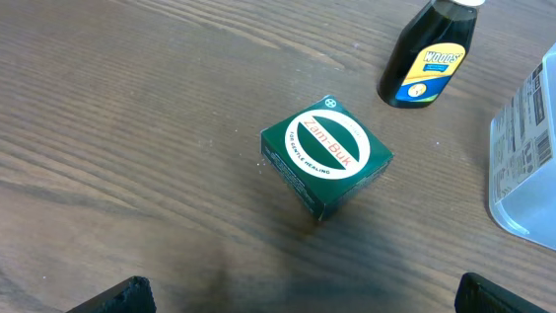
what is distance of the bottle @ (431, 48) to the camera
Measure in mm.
Close to 221 mm.
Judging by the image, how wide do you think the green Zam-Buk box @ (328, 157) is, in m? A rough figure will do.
About 0.06 m, judging by the image.
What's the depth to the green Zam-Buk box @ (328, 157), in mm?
The camera is 204 mm from the green Zam-Buk box @ (328, 157).
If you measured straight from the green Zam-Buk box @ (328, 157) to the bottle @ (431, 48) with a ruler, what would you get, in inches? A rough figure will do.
Approximately 4 in.
